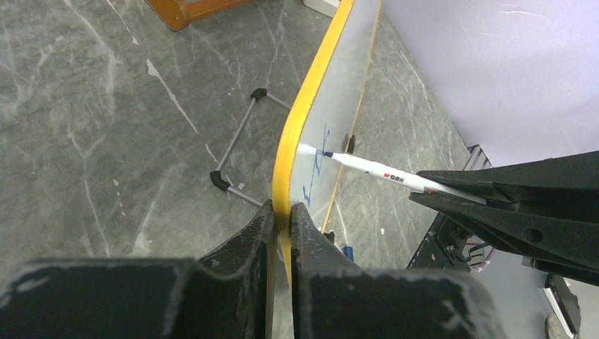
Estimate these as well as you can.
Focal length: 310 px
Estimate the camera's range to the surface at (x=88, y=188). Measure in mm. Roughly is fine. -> Around 268 millimetres.
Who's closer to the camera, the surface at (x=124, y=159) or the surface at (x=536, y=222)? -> The surface at (x=536, y=222).
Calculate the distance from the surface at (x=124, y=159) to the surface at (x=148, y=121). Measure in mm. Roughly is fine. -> Around 49 millimetres.
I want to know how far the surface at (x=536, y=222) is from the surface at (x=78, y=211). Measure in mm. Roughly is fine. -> Around 334 millimetres.
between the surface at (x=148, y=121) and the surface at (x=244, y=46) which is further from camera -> The surface at (x=244, y=46).
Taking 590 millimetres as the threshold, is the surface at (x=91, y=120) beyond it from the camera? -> No.
